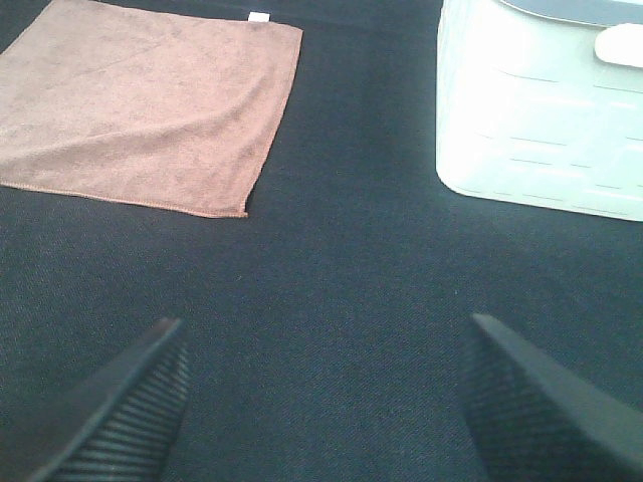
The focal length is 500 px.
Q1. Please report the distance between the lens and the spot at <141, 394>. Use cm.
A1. 9.2 centimetres

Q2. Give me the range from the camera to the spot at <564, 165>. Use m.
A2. 0.415 metres

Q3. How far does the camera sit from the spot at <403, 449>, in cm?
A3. 32.1 centimetres

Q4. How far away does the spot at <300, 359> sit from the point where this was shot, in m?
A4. 0.352 metres

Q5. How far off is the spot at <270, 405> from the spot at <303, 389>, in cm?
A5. 2.4 centimetres

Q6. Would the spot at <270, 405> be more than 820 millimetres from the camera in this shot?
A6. no

